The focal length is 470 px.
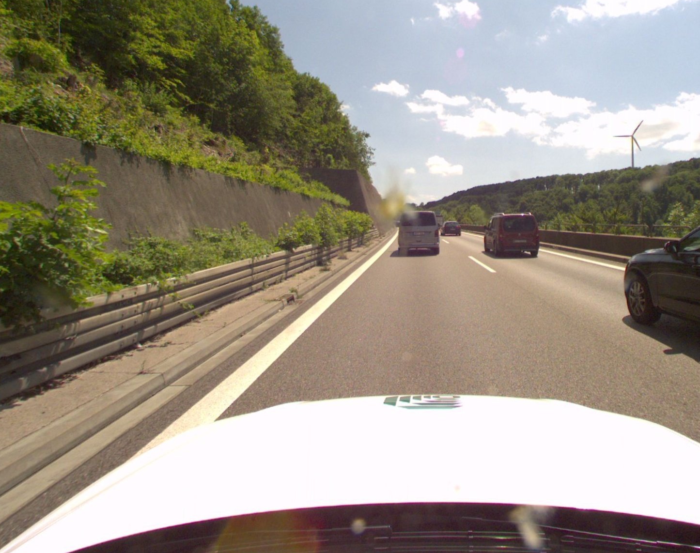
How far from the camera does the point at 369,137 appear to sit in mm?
54906

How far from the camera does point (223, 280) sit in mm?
8054

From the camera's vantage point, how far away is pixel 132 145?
9383 millimetres

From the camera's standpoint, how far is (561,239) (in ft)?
76.8

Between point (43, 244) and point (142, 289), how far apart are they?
1.70 m

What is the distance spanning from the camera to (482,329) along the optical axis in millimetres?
6442

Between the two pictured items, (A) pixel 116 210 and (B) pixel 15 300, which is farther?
(A) pixel 116 210

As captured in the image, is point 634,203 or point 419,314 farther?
point 634,203

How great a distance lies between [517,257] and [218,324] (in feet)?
46.8

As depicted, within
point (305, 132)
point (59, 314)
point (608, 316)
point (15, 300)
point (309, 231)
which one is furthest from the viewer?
point (305, 132)

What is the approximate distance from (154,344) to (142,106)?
24.0 ft

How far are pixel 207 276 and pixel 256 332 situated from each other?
1362 mm

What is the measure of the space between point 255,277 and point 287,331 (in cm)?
286

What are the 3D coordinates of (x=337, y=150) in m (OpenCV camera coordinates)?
(-1.47, -17.64, 66.02)

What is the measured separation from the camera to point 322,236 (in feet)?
50.7

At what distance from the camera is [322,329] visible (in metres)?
6.99

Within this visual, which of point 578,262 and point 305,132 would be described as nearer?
point 578,262

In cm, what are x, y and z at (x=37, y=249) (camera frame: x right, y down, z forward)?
(-246, -24, 417)

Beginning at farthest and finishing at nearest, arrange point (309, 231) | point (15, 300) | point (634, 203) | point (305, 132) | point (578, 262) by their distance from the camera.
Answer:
point (305, 132)
point (634, 203)
point (578, 262)
point (309, 231)
point (15, 300)

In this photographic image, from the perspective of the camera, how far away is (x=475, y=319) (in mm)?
7053

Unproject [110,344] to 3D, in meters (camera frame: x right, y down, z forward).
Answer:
(-2.41, 0.65, 5.38)

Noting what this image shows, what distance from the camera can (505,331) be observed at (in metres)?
6.36

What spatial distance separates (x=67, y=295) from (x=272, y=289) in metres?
5.65
